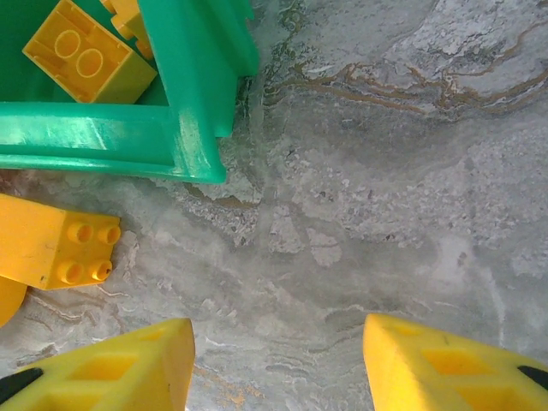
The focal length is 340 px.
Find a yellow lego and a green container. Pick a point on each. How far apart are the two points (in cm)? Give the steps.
Yellow lego: pixel (79, 53), depth ≈ 14.5 cm
Green container: pixel (163, 136), depth ≈ 11.0 cm
Difference in the image plane ≈ 6.6 cm
Depth difference = 14.5 − 11.0 = 3.5 cm
Total distance = √(difference in the image plane² + depth difference²) = √(6.6² + 3.5²) = 7.5 cm
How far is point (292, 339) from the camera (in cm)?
13.2
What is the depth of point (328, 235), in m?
0.134
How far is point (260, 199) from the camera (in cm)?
14.2
